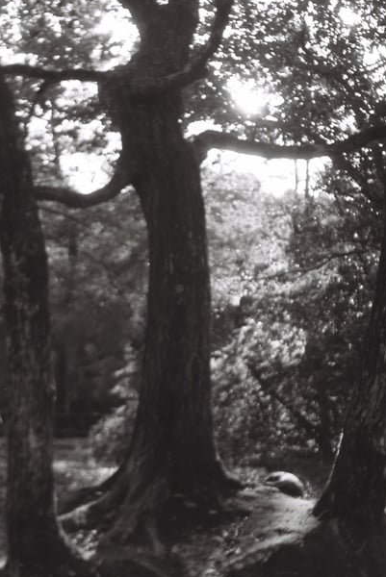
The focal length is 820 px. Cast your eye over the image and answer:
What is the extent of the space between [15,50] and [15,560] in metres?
8.88

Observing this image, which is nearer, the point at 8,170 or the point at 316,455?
the point at 8,170

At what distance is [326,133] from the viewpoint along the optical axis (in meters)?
11.0

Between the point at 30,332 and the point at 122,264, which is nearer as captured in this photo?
the point at 30,332

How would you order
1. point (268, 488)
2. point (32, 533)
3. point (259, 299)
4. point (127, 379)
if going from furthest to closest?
point (127, 379), point (259, 299), point (268, 488), point (32, 533)

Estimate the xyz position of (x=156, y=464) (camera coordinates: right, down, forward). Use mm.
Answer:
(-396, 1906, 9002)

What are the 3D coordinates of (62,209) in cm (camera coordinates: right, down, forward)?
(-387, -235, 2436)

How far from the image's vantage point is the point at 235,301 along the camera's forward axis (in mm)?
16296

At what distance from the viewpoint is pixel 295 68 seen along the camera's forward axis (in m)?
10.9

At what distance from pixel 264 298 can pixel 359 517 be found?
7.60 meters

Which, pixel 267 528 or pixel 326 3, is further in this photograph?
pixel 326 3

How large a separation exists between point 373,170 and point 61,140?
7.64 meters

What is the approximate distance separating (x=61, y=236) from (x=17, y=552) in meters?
15.8

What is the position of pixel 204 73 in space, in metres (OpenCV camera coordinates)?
(0.12, -2.31, 8.78)

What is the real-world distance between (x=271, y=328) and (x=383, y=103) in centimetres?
582

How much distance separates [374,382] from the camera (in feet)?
26.8

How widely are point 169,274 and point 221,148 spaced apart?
208 cm

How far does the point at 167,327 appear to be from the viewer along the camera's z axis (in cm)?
923

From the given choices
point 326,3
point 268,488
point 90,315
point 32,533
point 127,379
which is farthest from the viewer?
point 90,315

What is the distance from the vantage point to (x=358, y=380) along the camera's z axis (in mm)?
8307

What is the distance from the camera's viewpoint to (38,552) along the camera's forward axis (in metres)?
7.16

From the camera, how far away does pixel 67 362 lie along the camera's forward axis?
36.1m

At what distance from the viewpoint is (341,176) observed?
40.6 feet
